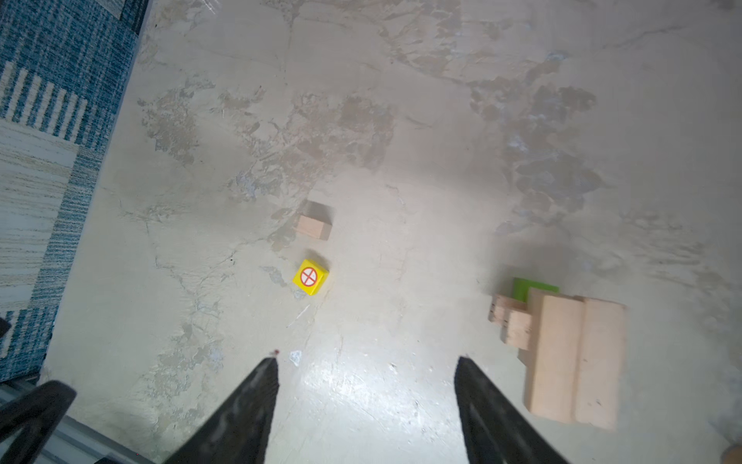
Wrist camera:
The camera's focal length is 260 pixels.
Question: Is the red-marked yellow cube at x=310, y=277 within a radius of 10 cm around the gripper fingertips?
A. Yes
B. No
Answer: B

